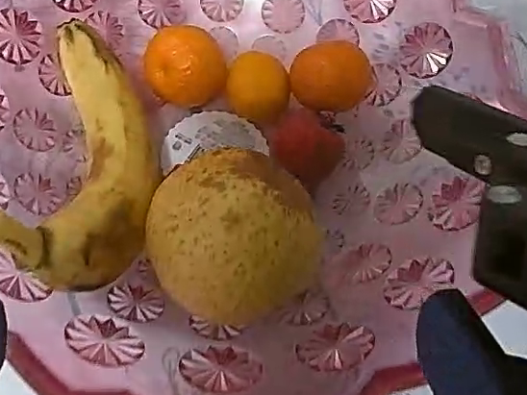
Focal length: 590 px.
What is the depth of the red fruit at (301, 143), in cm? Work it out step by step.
Actual size ~ 3.4 cm
Endpoints: (278, 124), (333, 170)
Size in the image = sqrt((333 - 278)**2 + (170 - 124)**2) = 72 px
Distance = focal length * actual size / size in the image = 590 * 3.4 / 72 = 27.9 cm
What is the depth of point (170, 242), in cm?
20.5
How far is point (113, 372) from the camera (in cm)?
18.1
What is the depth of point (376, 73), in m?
0.292
